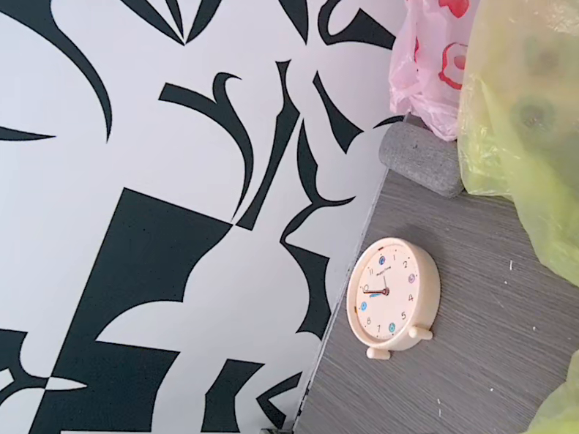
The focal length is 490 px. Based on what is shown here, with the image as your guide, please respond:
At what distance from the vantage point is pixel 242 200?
669mm

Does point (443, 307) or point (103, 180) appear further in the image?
point (103, 180)

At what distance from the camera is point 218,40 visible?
616mm

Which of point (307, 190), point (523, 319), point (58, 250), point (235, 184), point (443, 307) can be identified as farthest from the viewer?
point (307, 190)

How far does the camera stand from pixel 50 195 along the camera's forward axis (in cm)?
57.6

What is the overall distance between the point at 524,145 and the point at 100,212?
0.452 meters

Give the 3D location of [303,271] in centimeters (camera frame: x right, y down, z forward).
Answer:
(2.6, 7.4, 73.2)

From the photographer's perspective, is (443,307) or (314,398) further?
(314,398)

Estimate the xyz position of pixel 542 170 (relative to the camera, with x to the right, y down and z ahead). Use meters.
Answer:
(0.240, -0.041, 0.425)

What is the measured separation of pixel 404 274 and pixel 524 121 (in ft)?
0.691

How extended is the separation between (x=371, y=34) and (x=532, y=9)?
0.912 feet

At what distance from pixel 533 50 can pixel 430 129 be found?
155mm

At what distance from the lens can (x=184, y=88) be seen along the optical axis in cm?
61.0

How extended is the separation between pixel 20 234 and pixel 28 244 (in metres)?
0.012

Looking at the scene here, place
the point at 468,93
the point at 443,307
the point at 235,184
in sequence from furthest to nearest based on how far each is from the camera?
the point at 235,184
the point at 443,307
the point at 468,93

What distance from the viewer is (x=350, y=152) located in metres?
0.728

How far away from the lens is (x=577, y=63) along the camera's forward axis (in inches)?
17.10

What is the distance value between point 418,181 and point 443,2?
0.204 meters

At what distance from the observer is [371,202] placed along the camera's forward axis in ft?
2.497

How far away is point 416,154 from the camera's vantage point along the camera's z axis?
23.25 inches

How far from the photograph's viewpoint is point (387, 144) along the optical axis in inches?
25.22

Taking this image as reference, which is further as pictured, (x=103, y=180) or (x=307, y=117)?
(x=307, y=117)

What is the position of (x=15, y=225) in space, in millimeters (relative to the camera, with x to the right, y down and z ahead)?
(-254, 7, 566)
